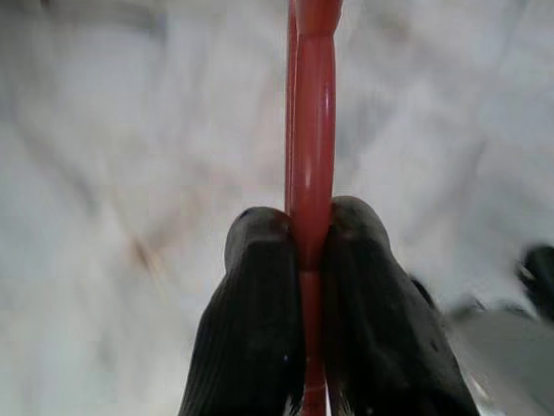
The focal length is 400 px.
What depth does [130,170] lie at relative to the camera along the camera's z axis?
31.59 inches

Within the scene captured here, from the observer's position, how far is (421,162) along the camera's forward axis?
699mm

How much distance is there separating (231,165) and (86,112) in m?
0.344

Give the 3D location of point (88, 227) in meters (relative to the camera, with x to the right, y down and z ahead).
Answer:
(-0.390, 0.040, 0.806)

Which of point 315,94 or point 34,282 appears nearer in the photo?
point 315,94

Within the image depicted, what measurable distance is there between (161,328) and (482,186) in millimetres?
643

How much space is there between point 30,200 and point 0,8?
0.459m

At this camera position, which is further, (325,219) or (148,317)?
(148,317)

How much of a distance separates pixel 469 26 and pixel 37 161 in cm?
93.4

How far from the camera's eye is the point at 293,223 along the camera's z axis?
8.2 cm

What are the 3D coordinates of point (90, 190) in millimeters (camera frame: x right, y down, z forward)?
(-390, -37, 811)

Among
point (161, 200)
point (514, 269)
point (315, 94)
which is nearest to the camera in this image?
point (315, 94)

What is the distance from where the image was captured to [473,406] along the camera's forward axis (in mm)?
56

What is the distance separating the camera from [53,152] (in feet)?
2.716

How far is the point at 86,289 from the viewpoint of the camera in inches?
31.39

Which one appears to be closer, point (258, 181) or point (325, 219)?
point (325, 219)

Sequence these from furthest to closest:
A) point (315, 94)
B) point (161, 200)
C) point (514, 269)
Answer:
1. point (161, 200)
2. point (514, 269)
3. point (315, 94)

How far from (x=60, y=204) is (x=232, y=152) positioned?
383 millimetres

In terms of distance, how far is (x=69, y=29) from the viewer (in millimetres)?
852

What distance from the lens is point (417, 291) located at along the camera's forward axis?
0.218 ft

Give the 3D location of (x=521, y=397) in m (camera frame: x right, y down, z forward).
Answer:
(0.146, 0.113, 0.234)

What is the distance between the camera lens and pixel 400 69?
740mm

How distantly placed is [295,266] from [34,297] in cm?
92.2
